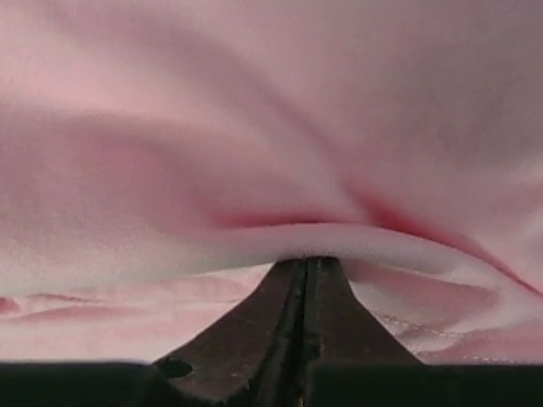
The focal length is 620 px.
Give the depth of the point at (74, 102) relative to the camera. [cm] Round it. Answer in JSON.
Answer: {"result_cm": 12}
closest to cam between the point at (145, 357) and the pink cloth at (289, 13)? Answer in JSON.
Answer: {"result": "pink cloth at (289, 13)"}
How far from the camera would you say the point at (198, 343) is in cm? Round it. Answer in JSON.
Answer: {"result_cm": 9}
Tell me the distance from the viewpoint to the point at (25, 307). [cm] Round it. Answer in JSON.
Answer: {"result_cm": 16}
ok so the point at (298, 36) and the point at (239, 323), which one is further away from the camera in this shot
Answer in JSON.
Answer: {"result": "point at (298, 36)"}
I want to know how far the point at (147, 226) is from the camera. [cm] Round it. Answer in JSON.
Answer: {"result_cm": 13}
